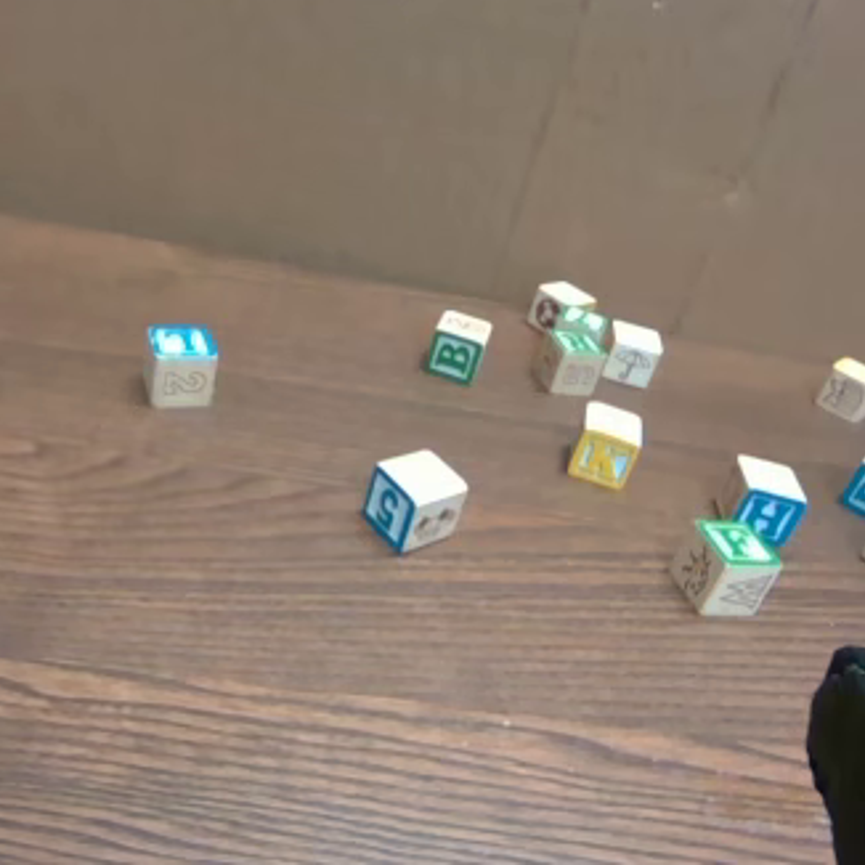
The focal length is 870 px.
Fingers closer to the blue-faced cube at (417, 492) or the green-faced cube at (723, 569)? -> the blue-faced cube
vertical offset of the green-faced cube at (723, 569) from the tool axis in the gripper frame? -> down: 16.1 cm
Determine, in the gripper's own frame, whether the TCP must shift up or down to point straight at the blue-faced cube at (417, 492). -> down
